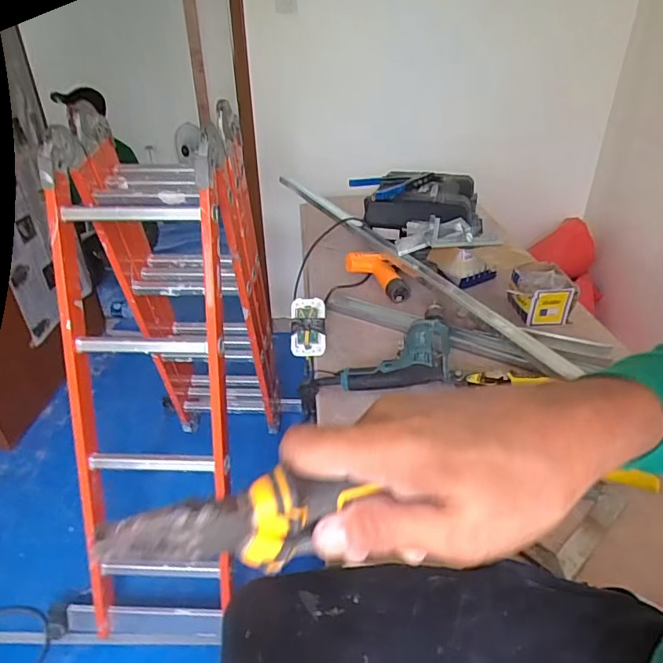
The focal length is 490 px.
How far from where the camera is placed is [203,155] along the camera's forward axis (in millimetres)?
903

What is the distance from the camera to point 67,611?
3.758 feet

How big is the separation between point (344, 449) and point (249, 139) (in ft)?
5.716

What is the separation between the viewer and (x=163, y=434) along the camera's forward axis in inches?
74.20

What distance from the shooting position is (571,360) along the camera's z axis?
0.906 metres

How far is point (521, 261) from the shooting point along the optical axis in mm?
1044

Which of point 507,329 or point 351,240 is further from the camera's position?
point 351,240

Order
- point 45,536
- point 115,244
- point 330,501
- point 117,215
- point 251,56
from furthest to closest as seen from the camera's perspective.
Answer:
point 251,56
point 45,536
point 115,244
point 117,215
point 330,501

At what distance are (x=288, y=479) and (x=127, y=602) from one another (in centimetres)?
119.3

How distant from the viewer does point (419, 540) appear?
21.3 centimetres

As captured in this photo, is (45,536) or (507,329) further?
(45,536)

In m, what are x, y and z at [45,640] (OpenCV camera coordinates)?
(-0.661, 0.716, 1.135)

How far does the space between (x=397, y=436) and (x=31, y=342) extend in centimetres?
190.9

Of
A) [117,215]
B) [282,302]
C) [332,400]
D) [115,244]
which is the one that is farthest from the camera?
[282,302]

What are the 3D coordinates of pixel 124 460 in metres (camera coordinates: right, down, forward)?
(-0.457, 0.285, 1.082)

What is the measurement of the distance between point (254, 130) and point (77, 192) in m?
0.893

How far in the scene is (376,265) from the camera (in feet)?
3.877

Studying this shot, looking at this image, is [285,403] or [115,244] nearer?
[115,244]

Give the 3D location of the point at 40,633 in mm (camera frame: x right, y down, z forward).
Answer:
(-682, 708, 1149)

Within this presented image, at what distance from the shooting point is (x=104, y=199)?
1.048 metres

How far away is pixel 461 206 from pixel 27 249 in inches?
58.37

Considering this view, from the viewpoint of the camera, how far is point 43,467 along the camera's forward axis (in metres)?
1.605

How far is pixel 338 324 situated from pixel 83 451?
0.605 metres
